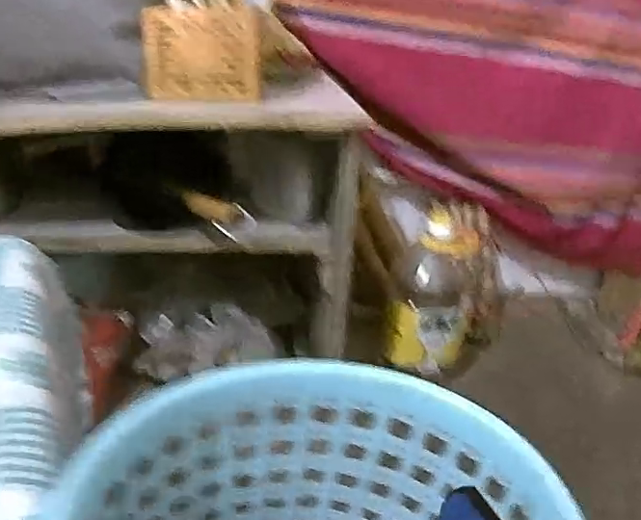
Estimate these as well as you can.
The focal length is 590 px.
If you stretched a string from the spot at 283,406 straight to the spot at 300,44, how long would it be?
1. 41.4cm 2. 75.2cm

2

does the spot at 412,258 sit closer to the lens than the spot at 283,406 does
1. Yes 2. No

2

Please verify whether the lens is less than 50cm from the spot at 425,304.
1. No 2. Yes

1

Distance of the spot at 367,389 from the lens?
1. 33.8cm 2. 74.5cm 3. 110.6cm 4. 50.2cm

1

